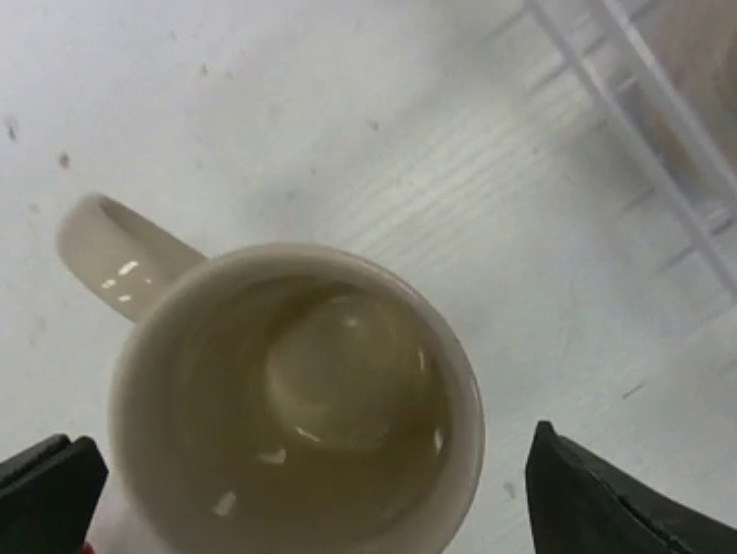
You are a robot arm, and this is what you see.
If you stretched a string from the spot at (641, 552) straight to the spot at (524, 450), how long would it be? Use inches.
approx. 8.6 inches
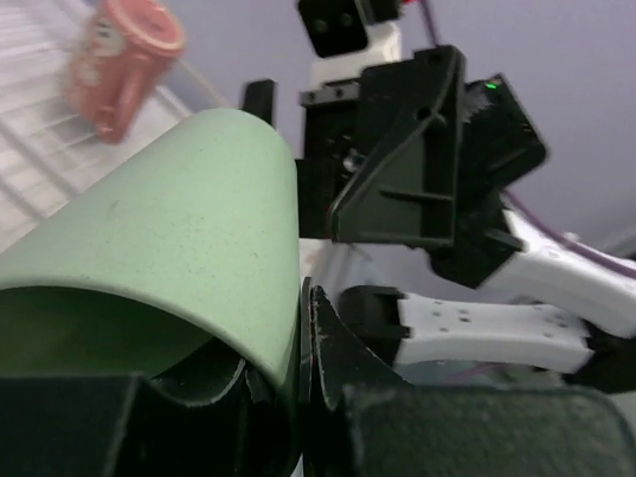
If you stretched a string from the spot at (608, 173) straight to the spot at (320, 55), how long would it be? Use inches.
approx. 21.6 inches
